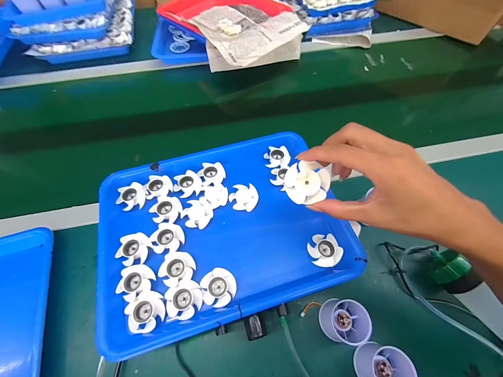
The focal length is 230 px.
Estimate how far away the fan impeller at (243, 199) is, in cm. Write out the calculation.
Opposite edges: (228, 197), (258, 197)
Real span ~ 4.7 cm
Span in pixels = 258 - 228 = 30 px
Distance from the camera = focal length * real span / span in pixels = 230 * 4.7 / 30 = 36.0 cm
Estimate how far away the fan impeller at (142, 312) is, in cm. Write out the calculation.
Opposite edges: (144, 290), (144, 333)
Real span ~ 5.2 cm
Span in pixels = 333 - 290 = 43 px
Distance from the camera = focal length * real span / span in pixels = 230 * 5.2 / 43 = 27.8 cm
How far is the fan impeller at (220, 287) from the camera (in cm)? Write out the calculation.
Opposite edges: (218, 267), (218, 308)
Real span ~ 5.2 cm
Span in pixels = 308 - 267 = 41 px
Distance from the camera = focal length * real span / span in pixels = 230 * 5.2 / 41 = 29.2 cm
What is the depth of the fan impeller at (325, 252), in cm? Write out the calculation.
Opposite edges: (307, 250), (343, 250)
Real span ~ 5.0 cm
Span in pixels = 343 - 307 = 36 px
Distance from the camera = focal length * real span / span in pixels = 230 * 5.0 / 36 = 31.9 cm
